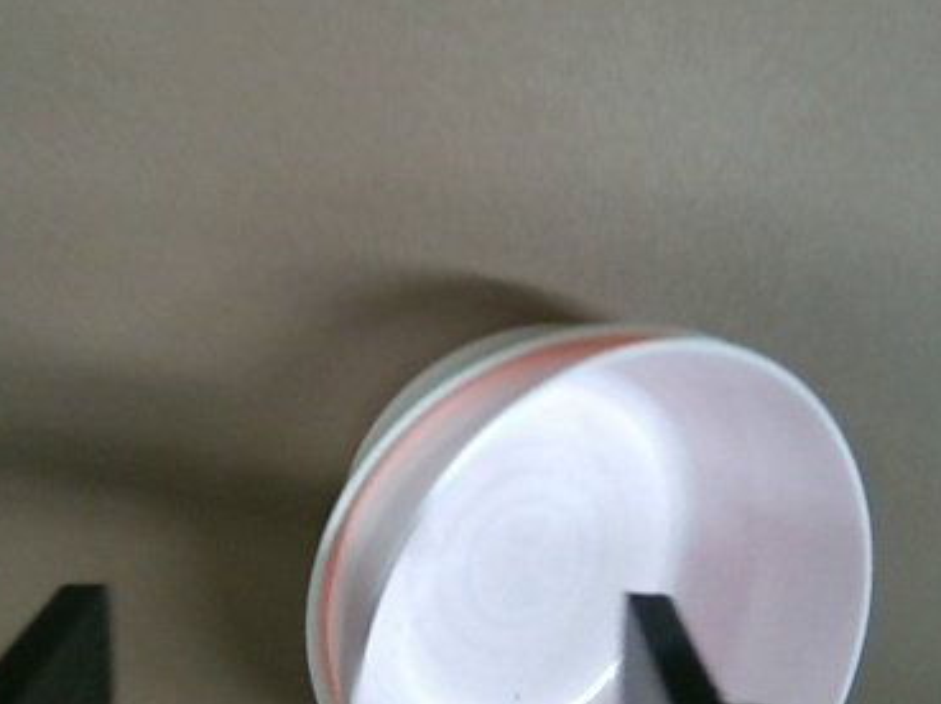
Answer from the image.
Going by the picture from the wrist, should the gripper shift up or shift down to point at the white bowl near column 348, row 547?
up
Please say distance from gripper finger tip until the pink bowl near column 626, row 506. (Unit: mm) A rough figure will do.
86 mm
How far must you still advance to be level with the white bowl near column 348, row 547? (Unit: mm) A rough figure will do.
24 mm
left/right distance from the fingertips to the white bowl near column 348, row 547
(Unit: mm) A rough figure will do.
5 mm to the left
